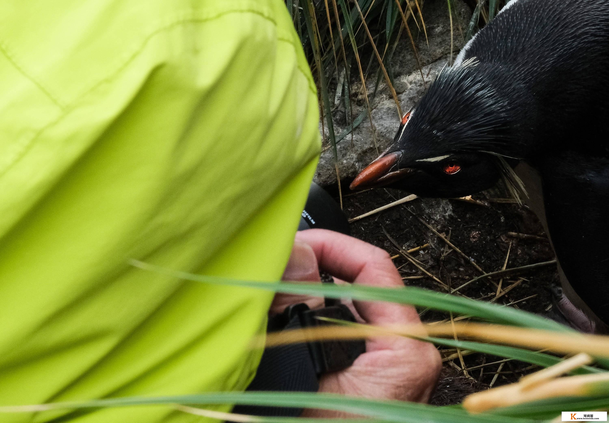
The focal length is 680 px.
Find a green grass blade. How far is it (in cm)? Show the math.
Position in the image: (383, 294)
Opposite edges: (134, 263), (566, 327)
Size in pixels = √((566 − 134)² + (327 − 263)²) = 437 px
Real size ≈ 20.0 cm
Distance from the camera = focal length × real size ÷ size in pixels = 680 × 20.0 ÷ 437 = 31.1 cm
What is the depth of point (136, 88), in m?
0.34
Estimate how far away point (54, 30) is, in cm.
34.5
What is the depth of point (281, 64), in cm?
40.9
